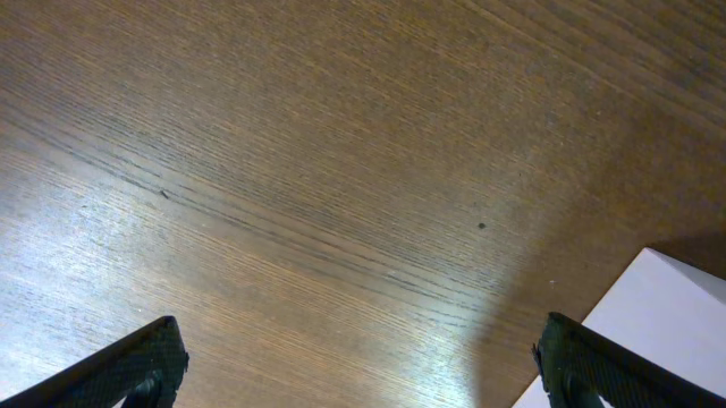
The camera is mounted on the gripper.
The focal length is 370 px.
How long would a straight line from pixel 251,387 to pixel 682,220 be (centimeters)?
30.4 centimeters
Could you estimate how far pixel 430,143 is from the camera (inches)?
7.9 inches
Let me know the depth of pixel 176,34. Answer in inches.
7.4 inches
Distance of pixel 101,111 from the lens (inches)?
8.1 inches
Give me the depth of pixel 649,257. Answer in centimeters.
21.4 centimeters
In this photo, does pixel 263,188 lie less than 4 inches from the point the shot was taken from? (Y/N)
N
